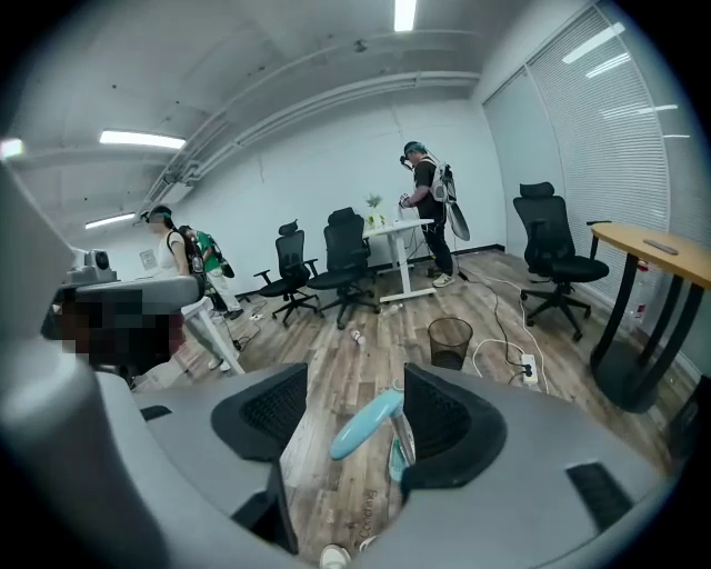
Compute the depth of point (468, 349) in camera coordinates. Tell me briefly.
Roughly 0.93 meters.
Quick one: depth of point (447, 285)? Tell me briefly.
About 1.78 meters from the camera.
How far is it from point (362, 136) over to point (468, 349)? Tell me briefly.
It comes to 3.07 meters.
